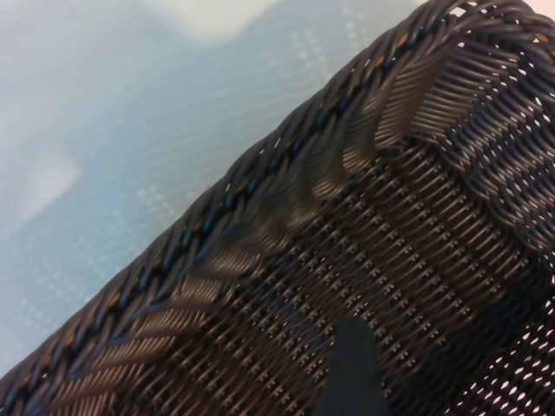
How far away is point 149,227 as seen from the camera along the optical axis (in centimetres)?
18.7

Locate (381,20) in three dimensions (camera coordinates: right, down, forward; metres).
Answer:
(0.042, -0.075, 0.191)

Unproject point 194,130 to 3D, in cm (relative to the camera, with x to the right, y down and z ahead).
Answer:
(-3.7, -2.7, 18.6)

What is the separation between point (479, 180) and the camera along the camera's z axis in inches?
7.00

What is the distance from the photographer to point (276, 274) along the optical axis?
176 millimetres

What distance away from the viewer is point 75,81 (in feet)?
0.594

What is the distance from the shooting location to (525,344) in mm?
185

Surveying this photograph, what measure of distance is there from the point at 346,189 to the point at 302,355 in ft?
0.225

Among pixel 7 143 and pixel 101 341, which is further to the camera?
pixel 7 143

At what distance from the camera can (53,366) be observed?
121mm

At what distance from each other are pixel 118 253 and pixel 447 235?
0.134 metres

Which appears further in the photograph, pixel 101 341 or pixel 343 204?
pixel 343 204

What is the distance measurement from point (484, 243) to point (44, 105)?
0.185 m

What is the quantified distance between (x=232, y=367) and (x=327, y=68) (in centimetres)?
12.7

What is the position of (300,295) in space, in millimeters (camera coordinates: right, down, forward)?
(7, 39, 177)

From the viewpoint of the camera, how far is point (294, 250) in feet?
0.577

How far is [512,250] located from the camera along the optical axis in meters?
0.184

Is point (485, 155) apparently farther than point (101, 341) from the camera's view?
Yes

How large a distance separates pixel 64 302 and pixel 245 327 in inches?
2.94

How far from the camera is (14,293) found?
18.1 centimetres
